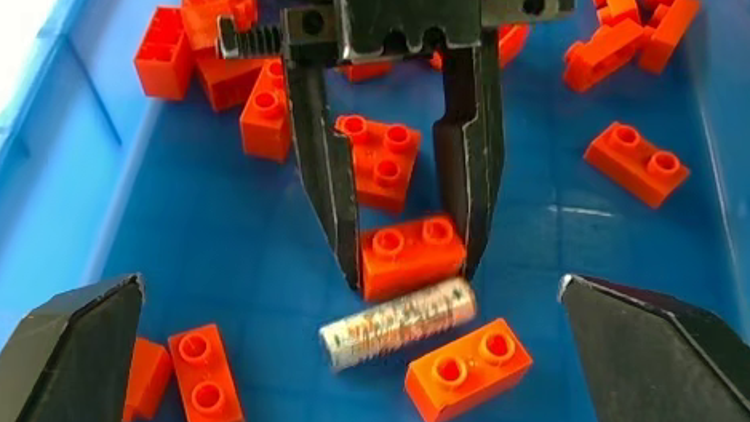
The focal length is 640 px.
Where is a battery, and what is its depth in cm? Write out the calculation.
Position in the image: (378, 331)
Edges: (326, 350), (474, 294)
Size in the image = √((474 - 326)² + (350 - 294)²) = 158 px
Actual size ≈ 4.7 cm
Distance from the camera = focal length × actual size / size in the image = 640 × 4.7 / 158 = 19.0 cm
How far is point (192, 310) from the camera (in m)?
0.200
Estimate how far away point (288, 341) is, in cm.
19.4
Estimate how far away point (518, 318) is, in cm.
19.6
